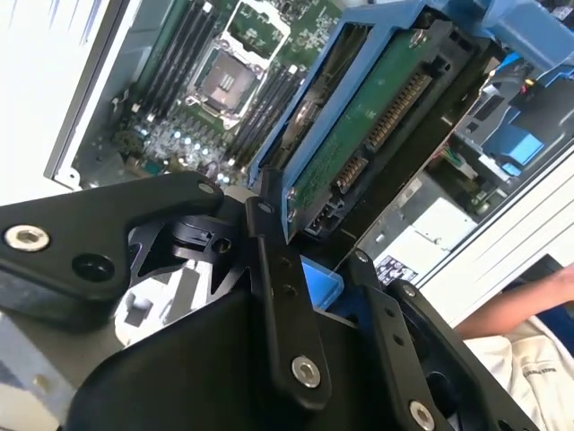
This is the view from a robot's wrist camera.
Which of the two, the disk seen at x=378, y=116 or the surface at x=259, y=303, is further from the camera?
The disk seen at x=378, y=116.
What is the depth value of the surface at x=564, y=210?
15 inches.
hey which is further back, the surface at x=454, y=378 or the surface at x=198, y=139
The surface at x=198, y=139.
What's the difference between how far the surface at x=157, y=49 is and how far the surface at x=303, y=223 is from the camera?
12 inches.
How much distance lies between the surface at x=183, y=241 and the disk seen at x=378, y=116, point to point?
3 inches.
